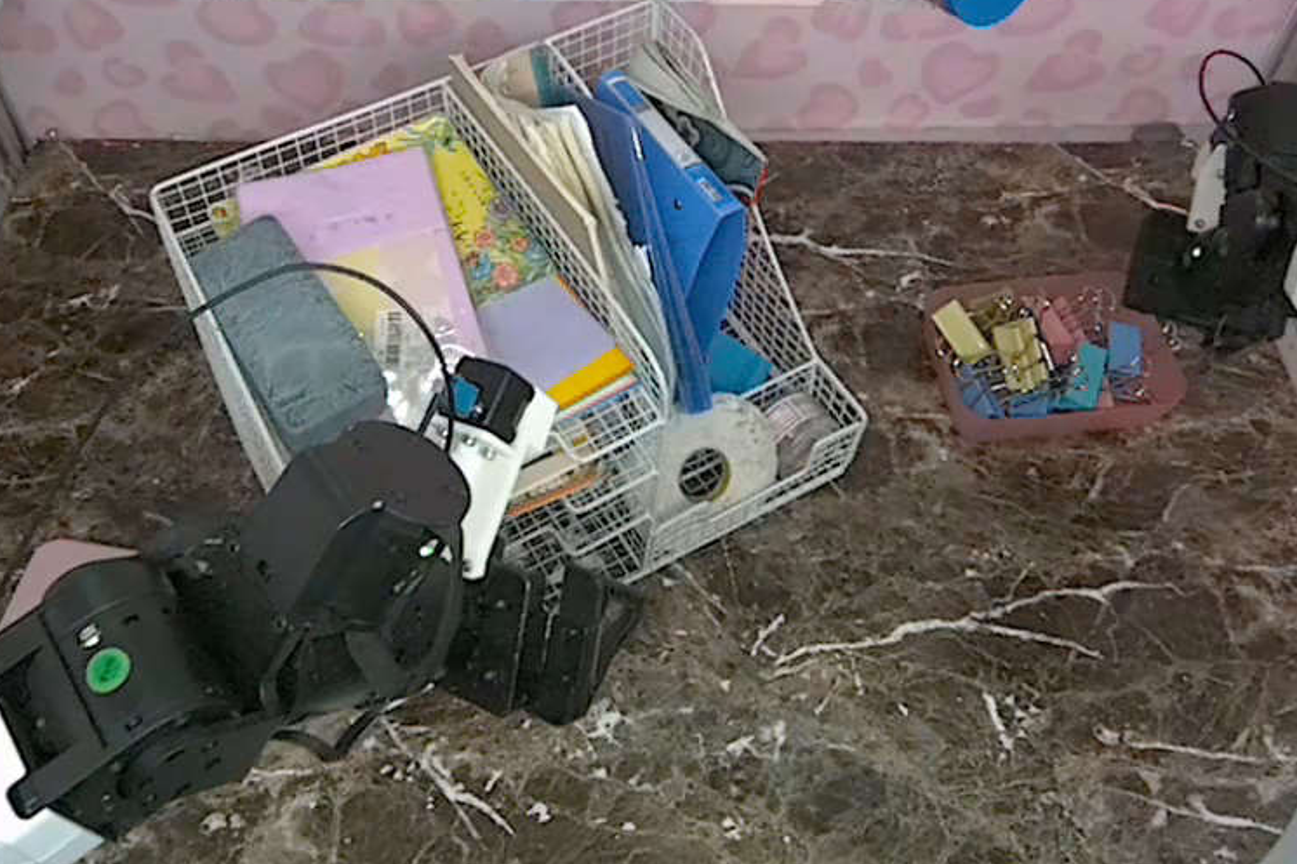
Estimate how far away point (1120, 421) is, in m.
1.02
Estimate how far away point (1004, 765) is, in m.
0.86
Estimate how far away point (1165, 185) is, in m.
1.20
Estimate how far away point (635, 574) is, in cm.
94.8
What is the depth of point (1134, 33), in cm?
117.5
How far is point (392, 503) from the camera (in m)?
0.47
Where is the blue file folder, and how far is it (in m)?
(685, 225), 0.895 m
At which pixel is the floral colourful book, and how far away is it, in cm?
(492, 245), 88.1 cm
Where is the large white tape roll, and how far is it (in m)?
(746, 444), 0.949 m
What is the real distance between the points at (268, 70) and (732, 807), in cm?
74.5
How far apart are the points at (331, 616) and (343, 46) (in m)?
0.78
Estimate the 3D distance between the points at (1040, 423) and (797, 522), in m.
0.21
